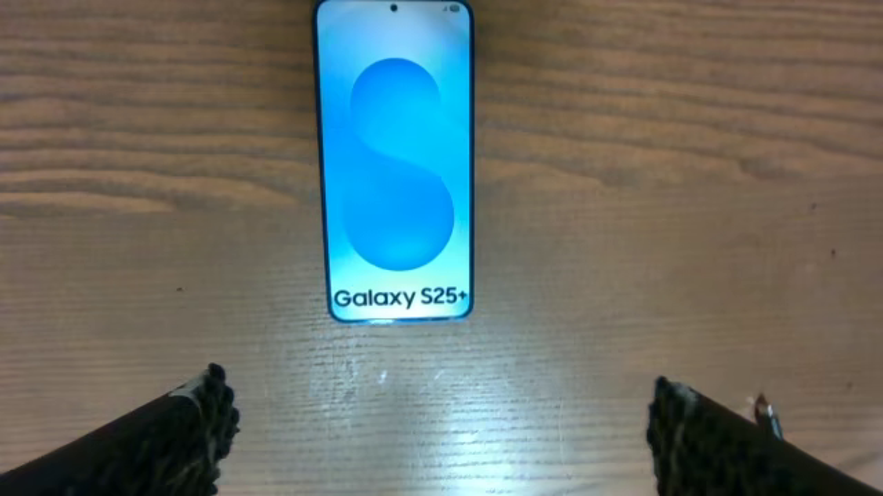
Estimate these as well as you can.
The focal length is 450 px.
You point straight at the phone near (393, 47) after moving two centimetres to the left and six centimetres up.
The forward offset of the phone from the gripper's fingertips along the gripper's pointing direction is sixteen centimetres.
